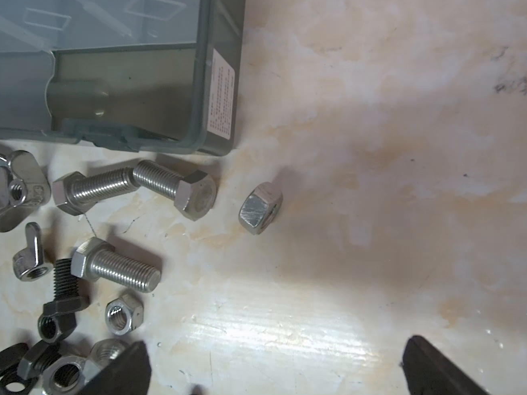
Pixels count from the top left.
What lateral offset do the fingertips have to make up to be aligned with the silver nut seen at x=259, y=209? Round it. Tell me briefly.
Something like 0.01 meters to the left.
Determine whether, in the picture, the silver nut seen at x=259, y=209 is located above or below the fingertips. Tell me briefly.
The silver nut seen at x=259, y=209 appears above the fingertips in the picture.
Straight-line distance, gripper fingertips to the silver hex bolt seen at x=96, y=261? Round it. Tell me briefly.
The fingertips are 0.14 meters from the silver hex bolt seen at x=96, y=261.
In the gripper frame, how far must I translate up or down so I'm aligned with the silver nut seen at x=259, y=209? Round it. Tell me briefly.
Just 0.02 meters up.
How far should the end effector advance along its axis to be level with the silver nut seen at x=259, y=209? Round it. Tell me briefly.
0.06 meters from the fingertips.
